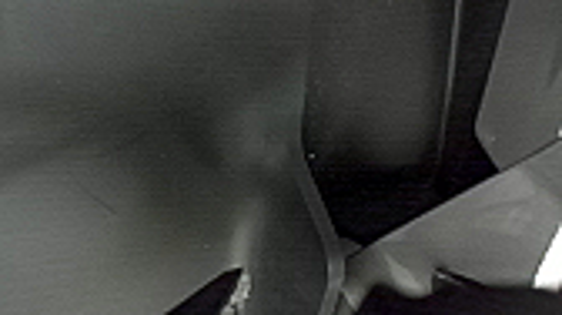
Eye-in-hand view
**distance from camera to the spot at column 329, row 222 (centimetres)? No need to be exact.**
15

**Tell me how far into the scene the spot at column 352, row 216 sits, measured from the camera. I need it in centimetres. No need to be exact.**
21

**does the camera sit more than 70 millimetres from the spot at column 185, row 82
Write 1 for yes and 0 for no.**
1

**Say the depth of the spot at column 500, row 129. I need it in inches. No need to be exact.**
11

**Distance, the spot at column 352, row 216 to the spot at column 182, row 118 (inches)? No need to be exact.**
5

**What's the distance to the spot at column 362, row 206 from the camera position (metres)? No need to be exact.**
0.23

